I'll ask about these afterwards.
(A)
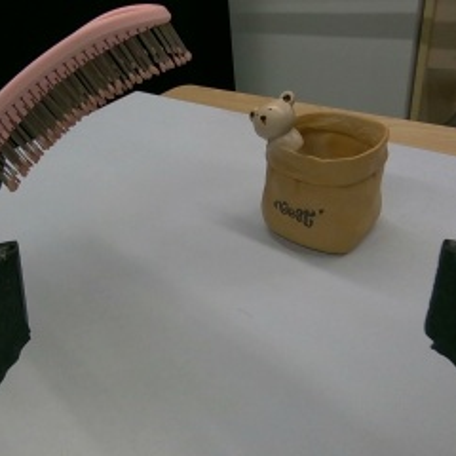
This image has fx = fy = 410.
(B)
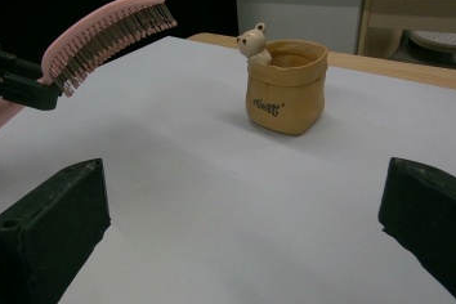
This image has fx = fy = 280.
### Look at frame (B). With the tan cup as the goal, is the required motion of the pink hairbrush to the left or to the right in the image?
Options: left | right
right

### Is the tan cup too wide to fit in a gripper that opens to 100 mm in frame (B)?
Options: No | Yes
No

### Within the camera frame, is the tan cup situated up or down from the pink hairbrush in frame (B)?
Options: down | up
down

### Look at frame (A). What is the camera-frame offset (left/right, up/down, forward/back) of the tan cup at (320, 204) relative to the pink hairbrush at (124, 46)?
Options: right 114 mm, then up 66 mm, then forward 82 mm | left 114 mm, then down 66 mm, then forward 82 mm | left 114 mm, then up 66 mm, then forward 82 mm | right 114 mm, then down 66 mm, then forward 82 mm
right 114 mm, then down 66 mm, then forward 82 mm

